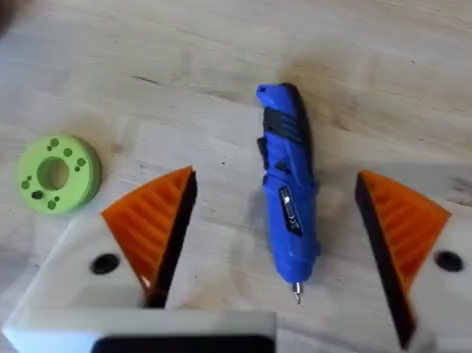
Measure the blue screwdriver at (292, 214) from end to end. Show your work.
Actual size ~ 21.5 cm
Endpoints: (278, 85), (302, 293)
Size in pixels = sqrt((302 - 278)**2 + (293 - 85)**2) = 209 px
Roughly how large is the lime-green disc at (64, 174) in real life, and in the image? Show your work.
Actual size ~ 9.0 cm
Endpoints: (17, 174), (100, 174)
Size in pixels = 100 - 17 = 83 px
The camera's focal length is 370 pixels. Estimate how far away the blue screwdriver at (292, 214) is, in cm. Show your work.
Depth = focal length * actual size / size in pixels = 370 * 21.5 / 209 = 38.1 cm
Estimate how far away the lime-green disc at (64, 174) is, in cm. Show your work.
Depth = focal length * actual size / size in pixels = 370 * 9.0 / 83 = 40.1 cm
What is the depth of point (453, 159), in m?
0.389
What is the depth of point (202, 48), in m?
0.416
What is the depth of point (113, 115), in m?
0.421
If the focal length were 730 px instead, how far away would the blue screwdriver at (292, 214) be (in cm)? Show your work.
Depth = focal length * actual size / size in pixels = 730 * 21.5 / 209 = 75.1 cm
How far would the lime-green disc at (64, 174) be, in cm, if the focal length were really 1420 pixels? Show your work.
Depth = focal length * actual size / size in pixels = 1420 * 9.0 / 83 = 154.0 cm
